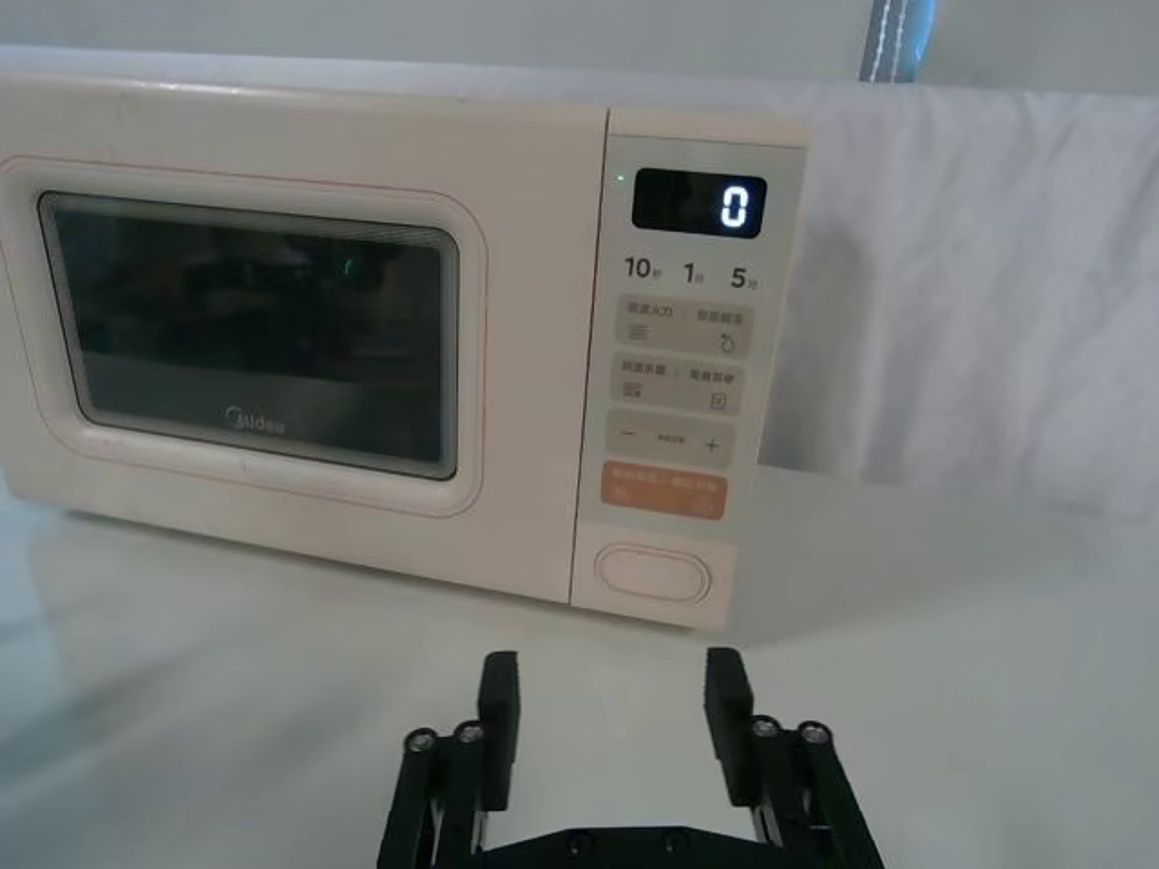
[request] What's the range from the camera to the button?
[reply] 35cm
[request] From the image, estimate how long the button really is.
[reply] 6cm
